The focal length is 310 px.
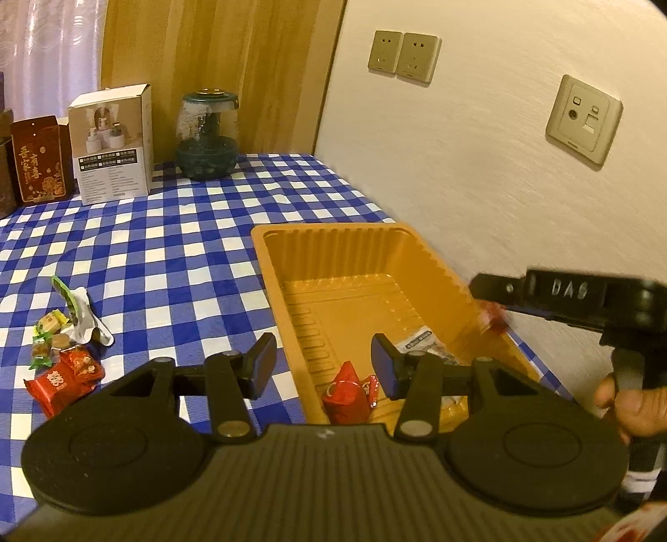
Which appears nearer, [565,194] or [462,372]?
[462,372]

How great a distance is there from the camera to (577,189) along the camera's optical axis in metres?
0.264

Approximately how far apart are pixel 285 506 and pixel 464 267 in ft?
1.490

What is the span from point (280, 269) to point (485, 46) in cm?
41.8

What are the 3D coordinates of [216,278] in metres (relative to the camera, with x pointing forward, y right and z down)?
(0.357, -0.128, 0.018)

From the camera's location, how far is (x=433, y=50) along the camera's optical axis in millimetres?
387

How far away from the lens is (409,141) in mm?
488

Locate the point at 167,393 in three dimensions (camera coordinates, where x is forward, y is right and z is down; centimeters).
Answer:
(7.1, -4.2, 3.5)

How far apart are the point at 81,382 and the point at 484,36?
623mm

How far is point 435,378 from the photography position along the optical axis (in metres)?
0.082

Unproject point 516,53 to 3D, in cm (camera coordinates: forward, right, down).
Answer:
(27.7, 25.1, -27.3)

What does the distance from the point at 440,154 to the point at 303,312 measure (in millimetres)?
316

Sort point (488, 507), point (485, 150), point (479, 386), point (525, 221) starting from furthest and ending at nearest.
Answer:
point (485, 150) > point (525, 221) > point (479, 386) > point (488, 507)

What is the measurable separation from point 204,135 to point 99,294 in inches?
13.03

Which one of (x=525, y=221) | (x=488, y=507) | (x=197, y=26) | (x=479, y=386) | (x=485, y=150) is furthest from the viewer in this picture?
(x=197, y=26)

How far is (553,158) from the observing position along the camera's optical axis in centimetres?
28.3

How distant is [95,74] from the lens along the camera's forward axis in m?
0.387

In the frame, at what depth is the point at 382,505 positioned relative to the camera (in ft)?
0.130

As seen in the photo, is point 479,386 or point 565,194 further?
point 565,194

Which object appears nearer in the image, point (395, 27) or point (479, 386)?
point (479, 386)

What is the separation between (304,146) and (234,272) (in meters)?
0.478

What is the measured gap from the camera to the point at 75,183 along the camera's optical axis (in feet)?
1.492

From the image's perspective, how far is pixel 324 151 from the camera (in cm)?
72.3
